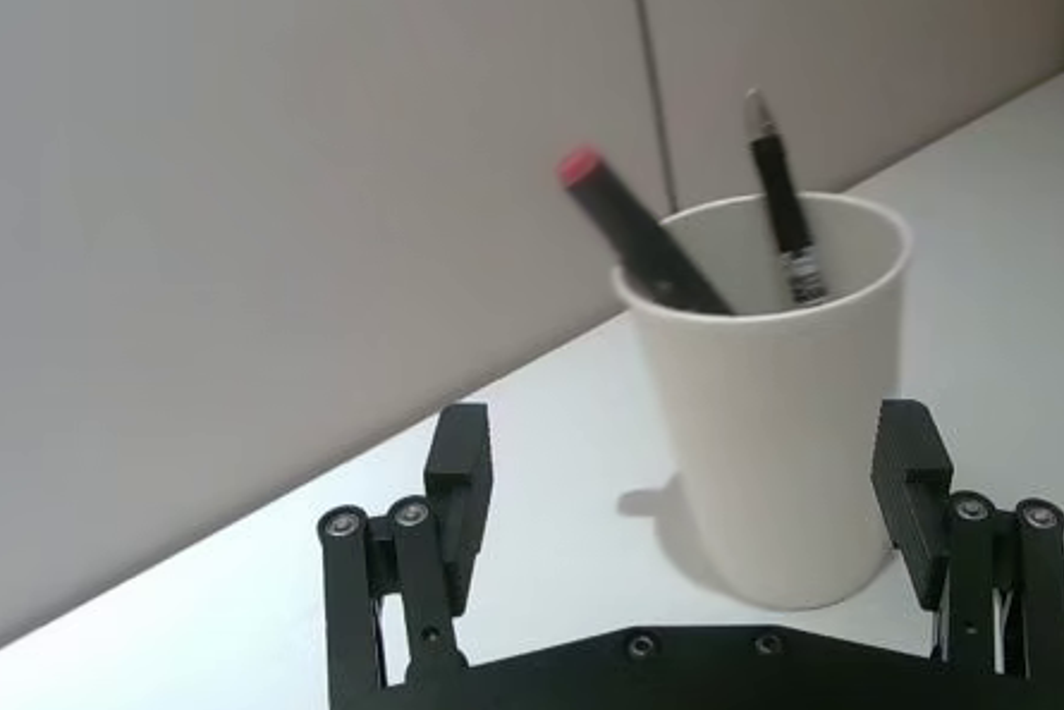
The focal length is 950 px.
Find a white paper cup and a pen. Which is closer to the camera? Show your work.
White paper cup: at (773, 390), depth ≈ 25.1 cm
Pen: at (787, 223), depth ≈ 30.5 cm
Compare the depths: 25.1 < 30.5
Closer: white paper cup
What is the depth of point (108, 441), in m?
0.350
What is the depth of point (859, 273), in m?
0.300
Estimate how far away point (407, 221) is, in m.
0.416
